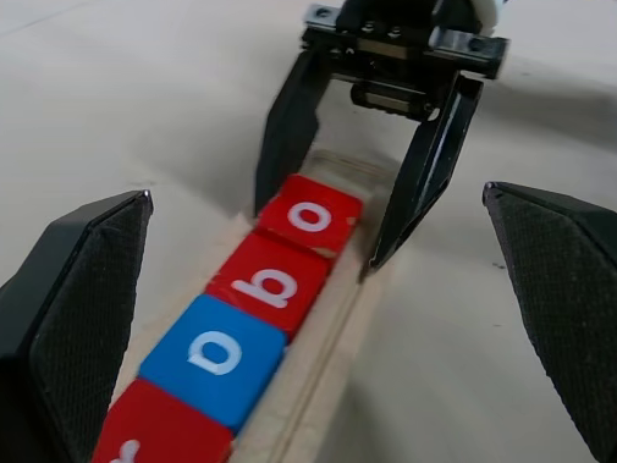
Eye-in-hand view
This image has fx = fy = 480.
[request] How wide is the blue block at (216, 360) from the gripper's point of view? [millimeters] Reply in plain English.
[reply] A grasp on the blue block at (216, 360) requires a jaw opening of about 32 mm.
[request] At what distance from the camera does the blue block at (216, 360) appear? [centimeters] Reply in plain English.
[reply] The camera sees the blue block at (216, 360) at a depth of 13.2 cm.
